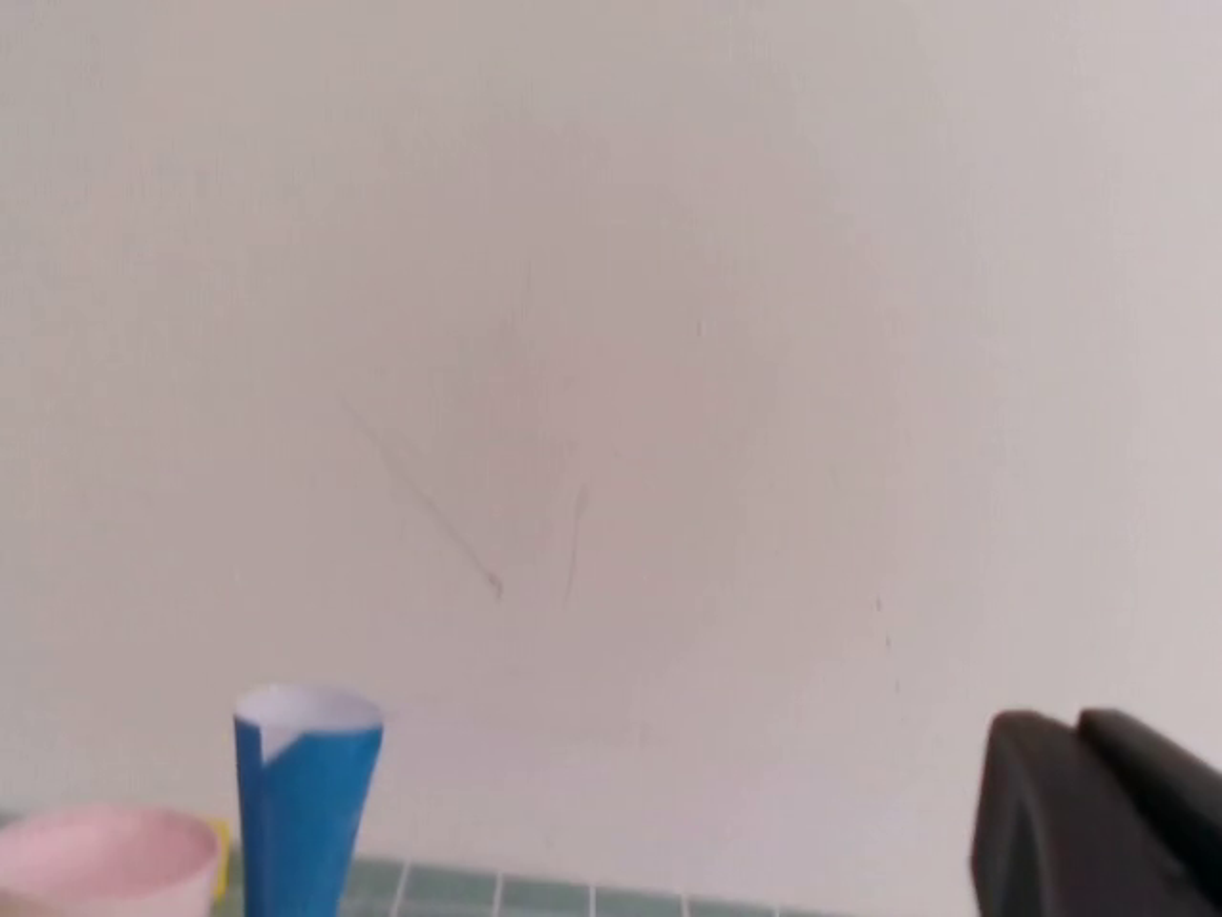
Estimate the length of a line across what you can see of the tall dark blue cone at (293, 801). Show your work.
Actual size ≈ 4.9 cm
Edge pixels: (239, 801), (363, 801)
Apparent size = 363 − 239 = 124 px
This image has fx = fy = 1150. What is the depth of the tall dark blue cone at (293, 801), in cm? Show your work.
Depth = focal length × actual size / apparent size = 1150 × 4.9 / 124 = 45.4 cm
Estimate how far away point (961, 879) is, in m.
0.63
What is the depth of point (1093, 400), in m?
0.59
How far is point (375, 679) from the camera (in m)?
0.62
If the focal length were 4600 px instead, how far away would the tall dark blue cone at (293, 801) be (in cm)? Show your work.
Depth = focal length × actual size / apparent size = 4600 × 4.9 / 124 = 181.8 cm
